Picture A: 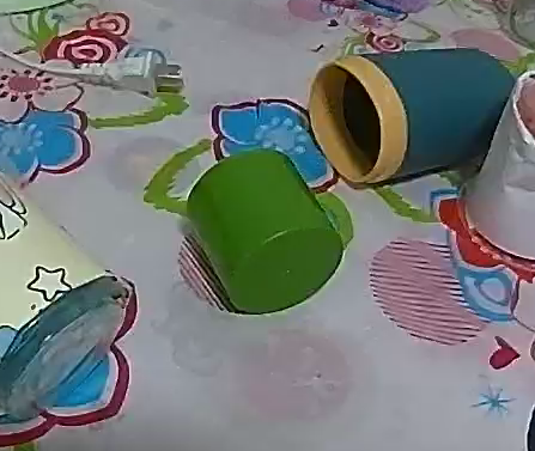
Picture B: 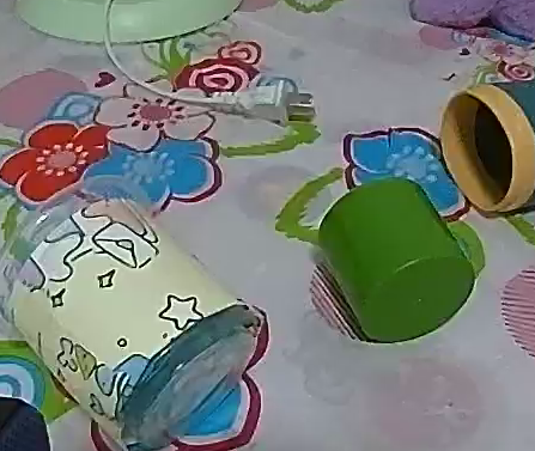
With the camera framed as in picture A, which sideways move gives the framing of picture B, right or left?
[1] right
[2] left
2

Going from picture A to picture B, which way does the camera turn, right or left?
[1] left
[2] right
1

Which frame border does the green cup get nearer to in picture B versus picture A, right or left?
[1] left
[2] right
2

